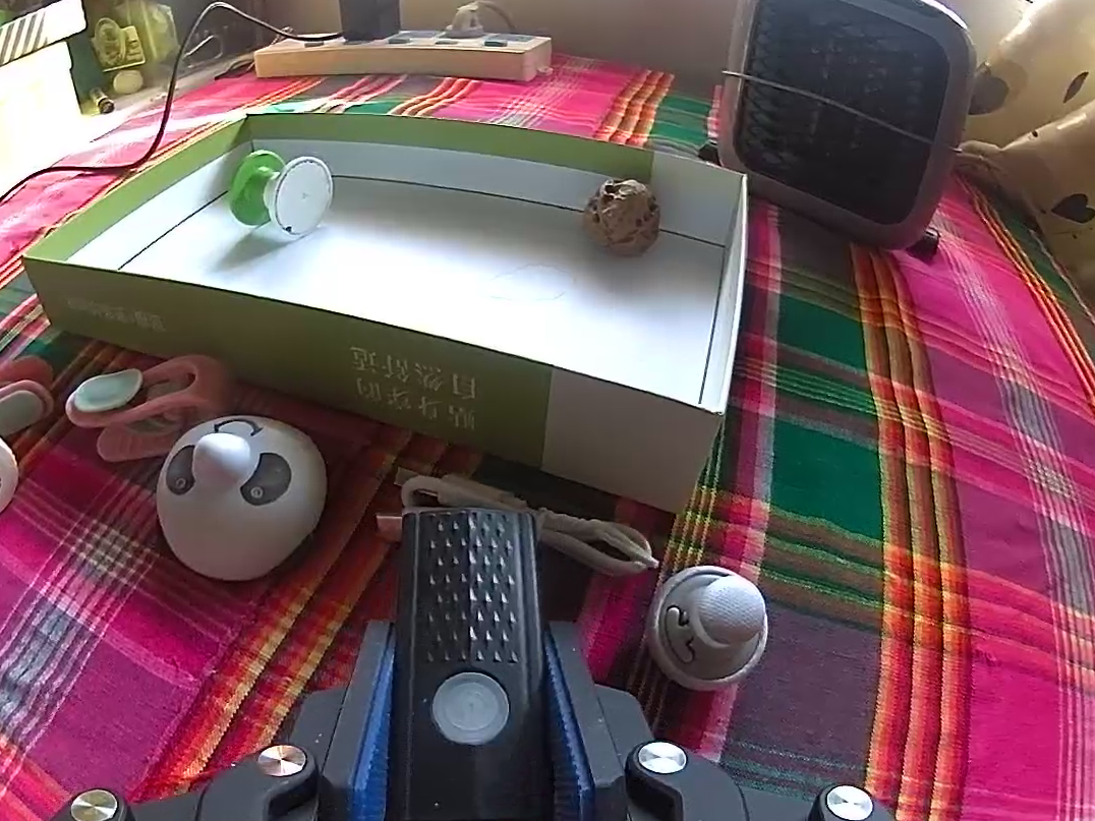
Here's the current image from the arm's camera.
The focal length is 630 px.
Taking x to grow rightward, would the offset dx = x_centre - x_object for the grey space heater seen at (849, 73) be positive or negative?
Answer: negative
If a depth map placed the grey space heater at the distance where the round button seen at (469, 702) really is, would the mapped distance for the grey space heater be too high or too low?
Answer: too low
Turn the picture a quarter turn clockwise: would the round button seen at (469, 702) be below or above the grey space heater?
Answer: above
With y measured downward from the top of the image, whose center has the lower y number, the grey space heater or the round button seen at (469, 702)?
Answer: the grey space heater
